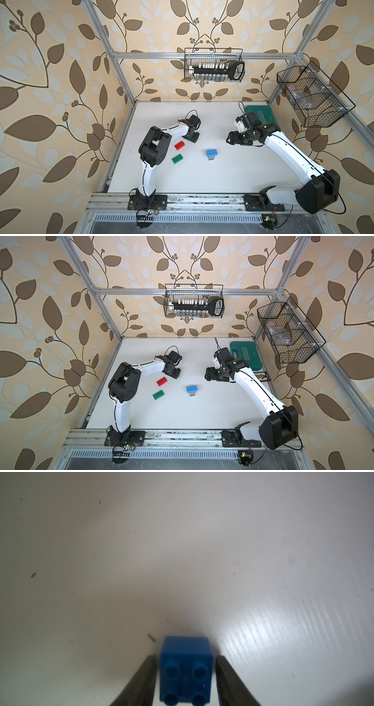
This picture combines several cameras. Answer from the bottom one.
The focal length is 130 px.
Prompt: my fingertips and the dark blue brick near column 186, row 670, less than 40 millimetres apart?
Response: yes

